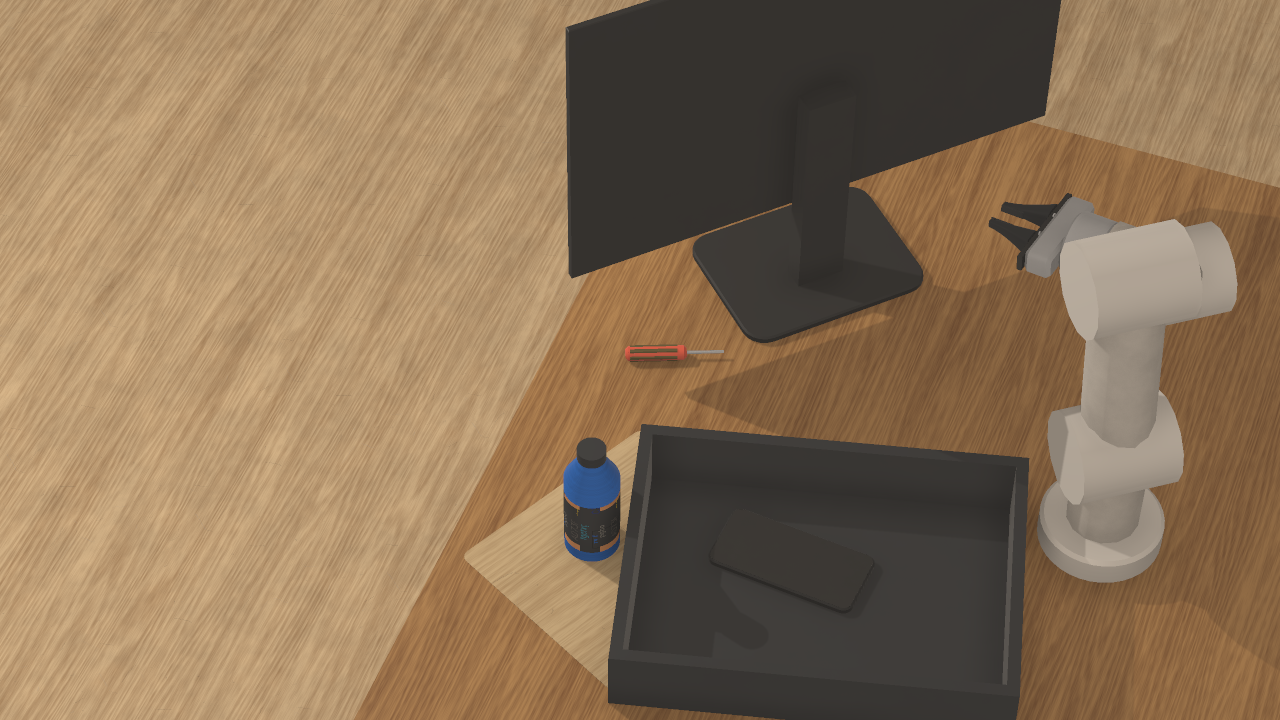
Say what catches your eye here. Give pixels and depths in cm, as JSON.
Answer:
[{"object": "monitor", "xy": [782, 134], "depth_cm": 345.1}, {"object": "screwdriver", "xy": [661, 352], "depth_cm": 353.3}]

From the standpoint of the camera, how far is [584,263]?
11.337 feet

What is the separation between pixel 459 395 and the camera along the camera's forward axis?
454.5cm

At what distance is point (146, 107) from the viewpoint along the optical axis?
4.913 meters

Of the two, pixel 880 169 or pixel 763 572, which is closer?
pixel 763 572

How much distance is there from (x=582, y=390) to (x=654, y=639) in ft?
1.116

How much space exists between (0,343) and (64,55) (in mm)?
584

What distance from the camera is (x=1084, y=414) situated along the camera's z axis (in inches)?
127.48

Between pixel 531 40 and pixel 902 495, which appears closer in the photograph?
pixel 902 495

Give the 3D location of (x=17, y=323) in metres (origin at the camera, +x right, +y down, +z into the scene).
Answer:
(-0.878, -0.052, 4.627)

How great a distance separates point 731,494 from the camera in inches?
134.63

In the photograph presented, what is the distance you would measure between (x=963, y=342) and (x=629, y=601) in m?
0.550

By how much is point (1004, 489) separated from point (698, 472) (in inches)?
12.49

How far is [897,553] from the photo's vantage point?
3.370 meters

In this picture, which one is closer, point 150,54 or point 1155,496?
point 1155,496

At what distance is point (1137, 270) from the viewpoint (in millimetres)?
3089

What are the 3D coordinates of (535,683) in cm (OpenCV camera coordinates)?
(-10.4, 32.2, 326.4)

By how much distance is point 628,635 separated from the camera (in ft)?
10.733
